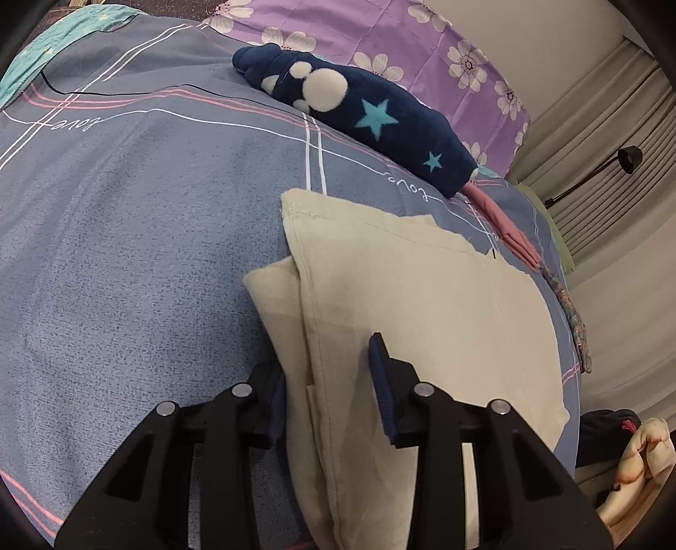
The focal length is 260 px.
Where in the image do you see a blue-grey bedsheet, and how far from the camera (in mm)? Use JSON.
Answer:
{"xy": [126, 253], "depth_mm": 95}

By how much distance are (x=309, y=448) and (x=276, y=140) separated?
21.2cm

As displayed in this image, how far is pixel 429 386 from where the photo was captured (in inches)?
3.06

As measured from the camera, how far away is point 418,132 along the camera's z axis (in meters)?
0.29

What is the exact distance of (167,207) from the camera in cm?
11.7

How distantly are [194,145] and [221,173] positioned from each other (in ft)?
0.12

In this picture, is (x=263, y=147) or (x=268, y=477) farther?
(x=263, y=147)

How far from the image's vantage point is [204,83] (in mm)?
210

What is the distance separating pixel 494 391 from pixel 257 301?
19.3cm

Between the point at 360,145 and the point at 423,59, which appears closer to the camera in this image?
the point at 360,145

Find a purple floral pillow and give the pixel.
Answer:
(422, 42)

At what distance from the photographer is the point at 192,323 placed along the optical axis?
9.8 cm

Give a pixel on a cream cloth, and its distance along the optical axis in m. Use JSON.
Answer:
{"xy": [422, 305], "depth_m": 0.161}

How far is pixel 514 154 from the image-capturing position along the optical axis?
1029 mm

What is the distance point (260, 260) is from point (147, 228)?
0.06 meters

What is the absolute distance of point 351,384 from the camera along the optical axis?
0.10 meters

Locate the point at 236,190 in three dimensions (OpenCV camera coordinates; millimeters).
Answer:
(-60, -52, 145)

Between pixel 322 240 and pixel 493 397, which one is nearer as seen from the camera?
pixel 322 240

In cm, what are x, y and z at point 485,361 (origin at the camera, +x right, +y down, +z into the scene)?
(12.2, 6.9, 17.7)

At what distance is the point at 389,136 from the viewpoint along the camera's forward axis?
29.7 cm
